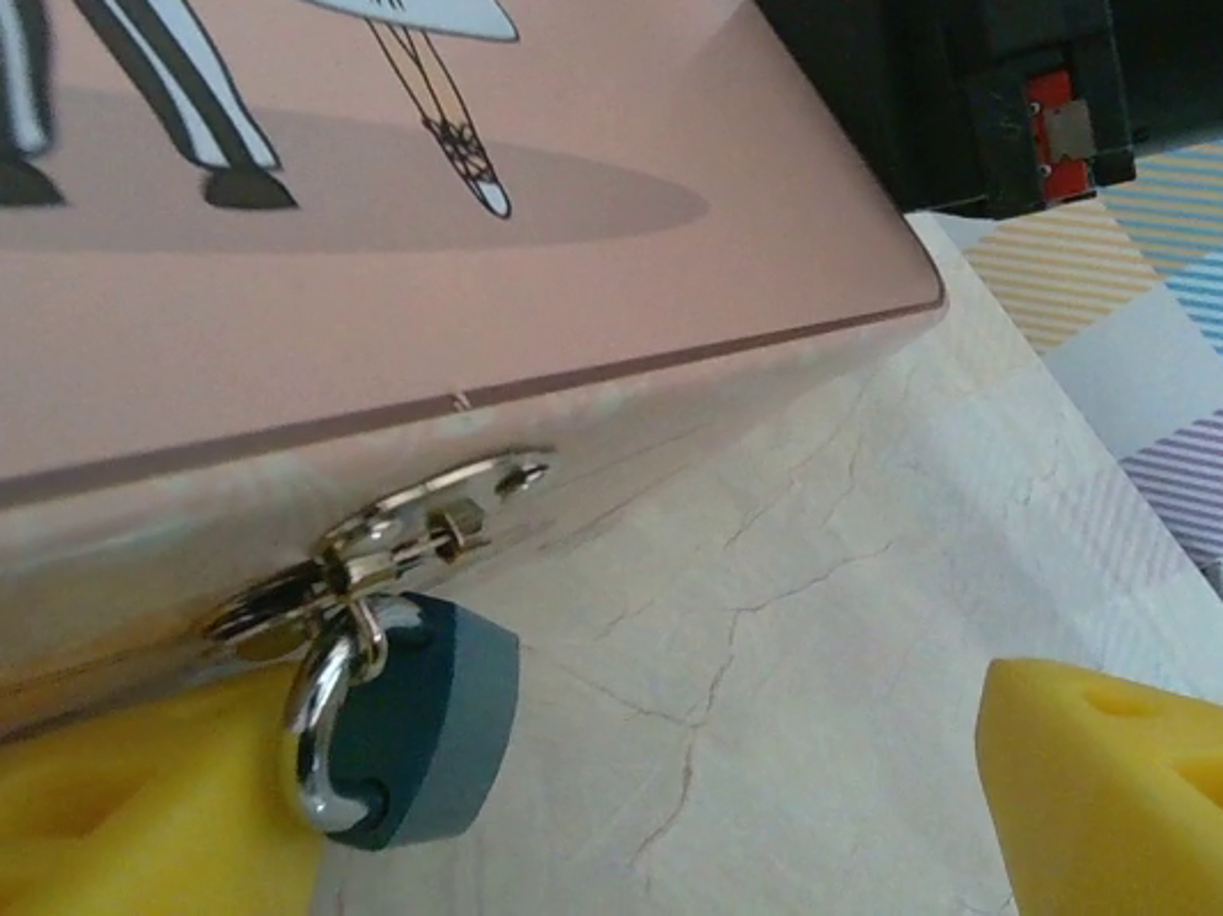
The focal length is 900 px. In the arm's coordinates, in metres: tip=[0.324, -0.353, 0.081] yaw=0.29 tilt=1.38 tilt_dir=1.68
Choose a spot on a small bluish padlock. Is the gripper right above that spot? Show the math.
Small bluish padlock: at (398, 754)
Where the gripper would land: (357, 875)
Gap right in the picture ≈ -0.024 m (measured in the arm's xy plane; from this camera angle, the point appears right of the landing spot)
Gap up in the picture ≈ -0.011 m (measured in the arm's xy plane; from this camera angle, the point appears above the landing spot)
Picture right, in the arm's axes = (cos(yaw), sin(yaw)) = (cos(0.29), sin(0.29)) = (0.958, 0.286)
Picture up, in the arm's axes = (-sin(yaw), cos(yaw)) = (-0.286, 0.958)
Move = gap right × picture right + gap up × picture up = -0.024 × (0.958, 0.286) + (-0.011) × (-0.286, 0.958) = (-0.020, -0.017) m
New position = tip + move = (0.324, -0.353) + (-0.020, -0.017) = (0.304, -0.370) m
Length of the move = √((-0.020)² + (-0.017)²) = 0.026 m
Lined up (within 0.02 m)? 0.026 ≥ 0.02, so no
